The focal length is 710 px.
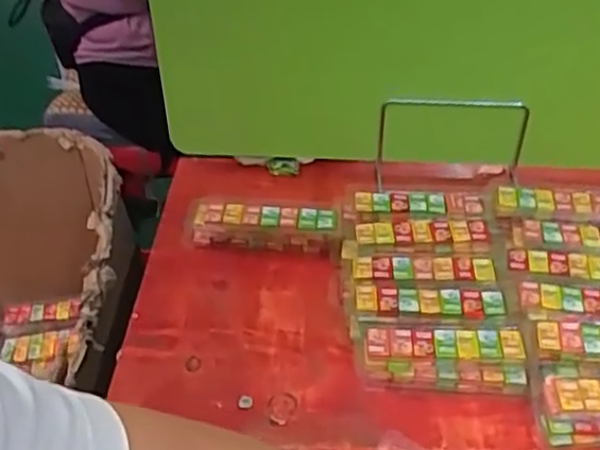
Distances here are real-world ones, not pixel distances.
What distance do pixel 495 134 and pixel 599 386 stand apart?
1.086ft

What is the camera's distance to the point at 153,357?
1.904 ft

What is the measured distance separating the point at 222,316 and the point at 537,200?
1.037ft

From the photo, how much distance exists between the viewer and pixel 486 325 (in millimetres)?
555

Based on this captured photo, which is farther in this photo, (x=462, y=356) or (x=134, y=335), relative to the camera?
(x=134, y=335)

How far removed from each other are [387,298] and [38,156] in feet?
1.77

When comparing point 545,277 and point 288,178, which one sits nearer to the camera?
point 545,277

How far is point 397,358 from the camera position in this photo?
533 mm

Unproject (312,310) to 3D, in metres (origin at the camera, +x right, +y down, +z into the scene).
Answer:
(0.011, 0.074, 0.608)

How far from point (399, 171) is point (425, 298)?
0.22 metres

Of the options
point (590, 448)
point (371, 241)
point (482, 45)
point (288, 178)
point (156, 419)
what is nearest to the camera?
point (156, 419)

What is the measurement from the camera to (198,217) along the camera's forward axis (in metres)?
0.67

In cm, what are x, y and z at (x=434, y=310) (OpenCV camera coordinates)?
(11.0, 7.0, 56.9)

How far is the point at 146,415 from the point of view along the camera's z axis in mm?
357

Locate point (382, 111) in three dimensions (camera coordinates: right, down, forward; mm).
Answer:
(86, -118, 731)

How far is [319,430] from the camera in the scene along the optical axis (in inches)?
20.63

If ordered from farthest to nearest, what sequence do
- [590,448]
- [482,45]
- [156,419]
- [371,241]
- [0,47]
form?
[0,47]
[371,241]
[482,45]
[590,448]
[156,419]

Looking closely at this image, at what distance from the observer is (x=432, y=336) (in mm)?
545

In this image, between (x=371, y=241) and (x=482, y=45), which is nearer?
(x=482, y=45)

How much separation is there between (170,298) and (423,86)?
1.004ft

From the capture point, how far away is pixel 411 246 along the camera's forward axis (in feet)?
2.06

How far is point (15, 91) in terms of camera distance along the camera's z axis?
4.950ft

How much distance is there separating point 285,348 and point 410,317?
10.7 cm
